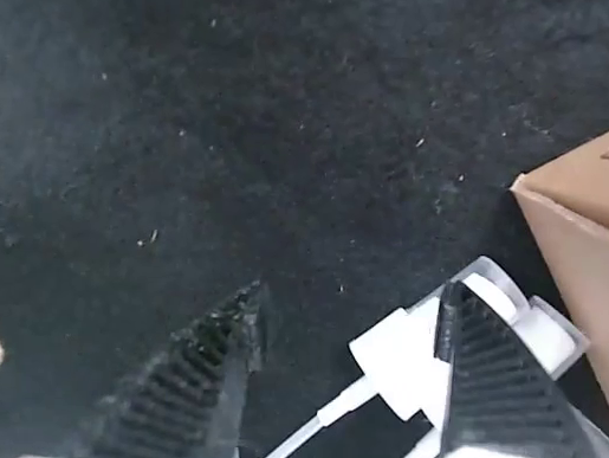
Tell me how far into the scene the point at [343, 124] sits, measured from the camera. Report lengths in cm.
13.5 cm.

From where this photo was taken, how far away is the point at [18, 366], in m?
0.152 m.

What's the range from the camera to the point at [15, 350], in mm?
151 mm.

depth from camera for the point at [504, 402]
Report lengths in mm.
91 mm.

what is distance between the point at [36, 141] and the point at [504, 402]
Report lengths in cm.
12.2 cm.

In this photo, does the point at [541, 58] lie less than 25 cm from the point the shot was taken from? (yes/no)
Yes.

